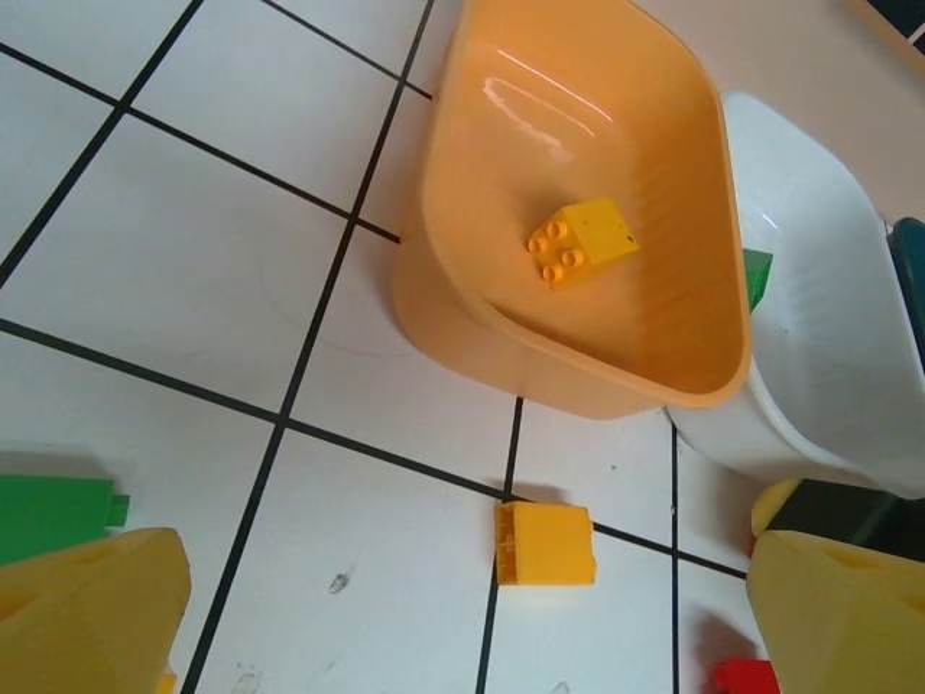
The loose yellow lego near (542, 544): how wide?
Around 4.1 centimetres.
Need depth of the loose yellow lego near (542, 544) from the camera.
Around 22.7 centimetres.
